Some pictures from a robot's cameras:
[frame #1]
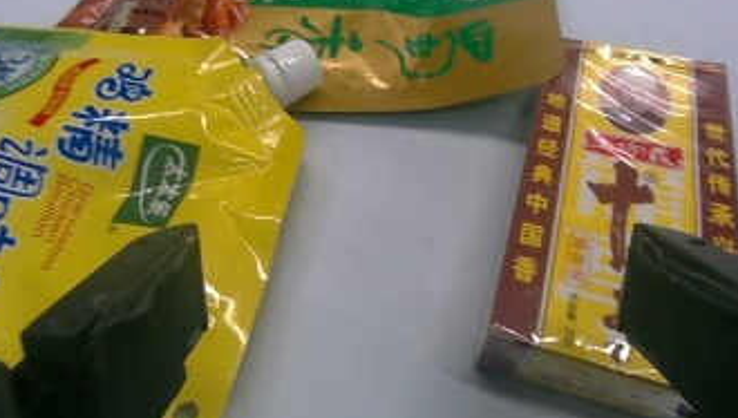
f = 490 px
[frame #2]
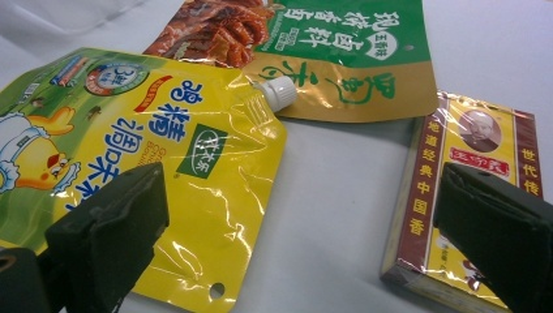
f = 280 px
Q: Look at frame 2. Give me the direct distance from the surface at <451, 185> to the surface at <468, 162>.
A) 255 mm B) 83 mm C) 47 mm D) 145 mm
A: B
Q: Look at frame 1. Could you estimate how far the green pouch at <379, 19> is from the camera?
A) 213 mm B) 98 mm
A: A
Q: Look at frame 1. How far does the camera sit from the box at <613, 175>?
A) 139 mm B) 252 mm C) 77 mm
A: A
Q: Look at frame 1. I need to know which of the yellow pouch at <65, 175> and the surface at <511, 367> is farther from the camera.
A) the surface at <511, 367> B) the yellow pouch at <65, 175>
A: B
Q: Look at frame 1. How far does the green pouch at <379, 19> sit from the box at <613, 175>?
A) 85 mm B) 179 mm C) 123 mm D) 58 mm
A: C
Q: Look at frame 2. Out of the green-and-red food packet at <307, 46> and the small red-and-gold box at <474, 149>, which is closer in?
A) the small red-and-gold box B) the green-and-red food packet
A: A
